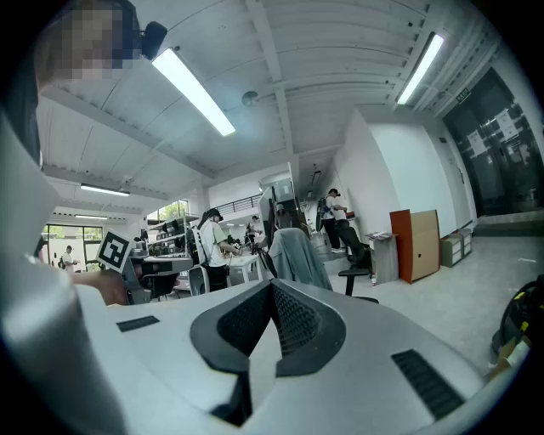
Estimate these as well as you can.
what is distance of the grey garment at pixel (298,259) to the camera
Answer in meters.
~0.94 meters
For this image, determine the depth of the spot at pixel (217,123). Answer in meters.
~1.28 meters
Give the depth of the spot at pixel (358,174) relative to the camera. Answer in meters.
~2.34 meters
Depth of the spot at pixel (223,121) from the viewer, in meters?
~1.26 meters
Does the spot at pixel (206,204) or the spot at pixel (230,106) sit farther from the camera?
the spot at pixel (206,204)
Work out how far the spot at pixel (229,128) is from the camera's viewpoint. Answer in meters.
~1.41 meters
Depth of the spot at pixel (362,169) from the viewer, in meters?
~2.13 meters
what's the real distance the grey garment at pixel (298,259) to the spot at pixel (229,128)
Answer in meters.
~1.69 meters
